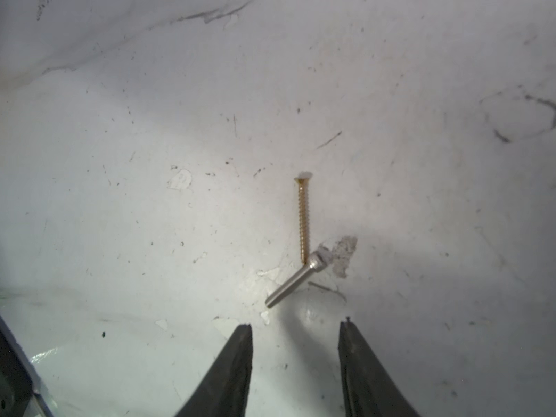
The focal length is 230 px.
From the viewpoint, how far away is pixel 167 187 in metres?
0.15

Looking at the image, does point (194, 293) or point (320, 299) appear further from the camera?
point (194, 293)

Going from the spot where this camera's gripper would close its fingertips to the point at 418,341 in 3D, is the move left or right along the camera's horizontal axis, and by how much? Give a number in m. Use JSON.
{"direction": "right", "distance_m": 0.051}

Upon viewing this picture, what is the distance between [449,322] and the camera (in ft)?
0.29

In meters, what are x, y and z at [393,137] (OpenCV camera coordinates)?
(0.051, -0.029, 0.099)

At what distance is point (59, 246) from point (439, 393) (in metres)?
0.25

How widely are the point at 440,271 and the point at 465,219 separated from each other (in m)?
0.02

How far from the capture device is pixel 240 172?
0.13 m

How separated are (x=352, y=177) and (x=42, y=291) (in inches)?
9.56

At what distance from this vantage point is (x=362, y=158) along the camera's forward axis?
0.10 metres

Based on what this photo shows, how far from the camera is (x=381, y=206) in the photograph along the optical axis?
10.0 cm

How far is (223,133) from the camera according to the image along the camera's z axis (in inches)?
5.33

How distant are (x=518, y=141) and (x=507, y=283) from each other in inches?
1.96

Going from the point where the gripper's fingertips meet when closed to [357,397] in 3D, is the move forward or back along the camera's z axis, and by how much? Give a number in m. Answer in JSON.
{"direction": "back", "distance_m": 0.022}

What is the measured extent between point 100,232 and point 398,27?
0.21 meters

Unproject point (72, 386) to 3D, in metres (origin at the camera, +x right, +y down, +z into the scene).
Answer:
(-0.139, 0.114, 0.173)

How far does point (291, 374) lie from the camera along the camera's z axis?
112mm

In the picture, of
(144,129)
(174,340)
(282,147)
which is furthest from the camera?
(144,129)

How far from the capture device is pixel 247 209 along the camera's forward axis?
12.7 centimetres

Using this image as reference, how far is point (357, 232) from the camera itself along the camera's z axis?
0.339 feet

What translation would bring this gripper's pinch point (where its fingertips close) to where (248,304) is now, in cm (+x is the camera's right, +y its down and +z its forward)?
(-2.0, -0.2, 2.7)

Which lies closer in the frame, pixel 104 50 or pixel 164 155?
pixel 164 155

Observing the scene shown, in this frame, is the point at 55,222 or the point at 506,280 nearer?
the point at 506,280

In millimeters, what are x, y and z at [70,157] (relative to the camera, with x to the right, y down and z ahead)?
(-160, -37, 192)

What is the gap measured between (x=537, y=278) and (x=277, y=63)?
14.1 centimetres

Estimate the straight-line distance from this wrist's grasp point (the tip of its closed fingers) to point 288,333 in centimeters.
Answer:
2.0

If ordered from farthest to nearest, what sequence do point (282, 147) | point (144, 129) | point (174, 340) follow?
point (144, 129) > point (174, 340) > point (282, 147)
